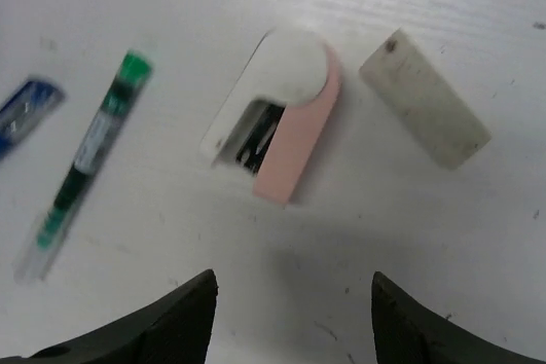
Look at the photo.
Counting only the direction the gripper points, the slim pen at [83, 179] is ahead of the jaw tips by 5.8 centimeters.
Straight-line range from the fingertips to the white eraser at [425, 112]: 8.0 centimeters.
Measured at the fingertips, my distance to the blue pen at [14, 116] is 14.9 centimeters.
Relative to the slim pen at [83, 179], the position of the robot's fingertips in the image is lower.
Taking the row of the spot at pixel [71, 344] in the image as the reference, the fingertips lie above it.
